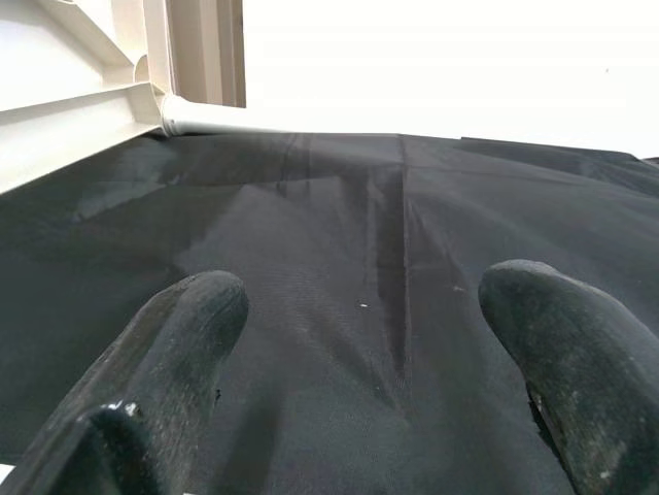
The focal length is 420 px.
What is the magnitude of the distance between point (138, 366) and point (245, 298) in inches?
1.61

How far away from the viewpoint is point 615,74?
1.687 feet

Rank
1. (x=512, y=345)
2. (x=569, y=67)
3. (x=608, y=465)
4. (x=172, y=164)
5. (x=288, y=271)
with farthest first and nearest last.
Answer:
(x=569, y=67) > (x=172, y=164) > (x=288, y=271) > (x=512, y=345) > (x=608, y=465)

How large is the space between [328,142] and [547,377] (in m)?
0.35

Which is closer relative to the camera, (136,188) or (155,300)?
(155,300)

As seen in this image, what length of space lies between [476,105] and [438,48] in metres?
0.09

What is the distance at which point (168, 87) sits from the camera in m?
0.47

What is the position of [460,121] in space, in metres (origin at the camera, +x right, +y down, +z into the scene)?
(0.175, -0.159, 0.554)

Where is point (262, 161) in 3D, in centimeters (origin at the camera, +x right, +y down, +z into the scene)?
(-5.9, -7.1, 37.5)

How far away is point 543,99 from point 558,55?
0.05m

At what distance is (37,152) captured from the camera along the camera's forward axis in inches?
12.29

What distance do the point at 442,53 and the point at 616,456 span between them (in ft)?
1.80

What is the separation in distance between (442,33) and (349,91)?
0.438 feet

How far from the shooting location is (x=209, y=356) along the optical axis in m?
0.08

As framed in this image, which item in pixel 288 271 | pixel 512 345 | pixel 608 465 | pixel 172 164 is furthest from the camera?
pixel 172 164

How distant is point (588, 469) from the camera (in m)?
0.07

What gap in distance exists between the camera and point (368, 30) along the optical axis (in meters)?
0.53

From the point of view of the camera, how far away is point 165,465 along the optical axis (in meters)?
0.06

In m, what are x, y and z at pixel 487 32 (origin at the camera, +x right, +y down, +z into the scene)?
(0.197, -0.258, 0.516)

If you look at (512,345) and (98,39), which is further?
(98,39)

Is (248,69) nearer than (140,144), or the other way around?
(140,144)

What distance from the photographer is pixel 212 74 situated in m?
0.57

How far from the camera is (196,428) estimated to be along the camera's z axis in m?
0.07
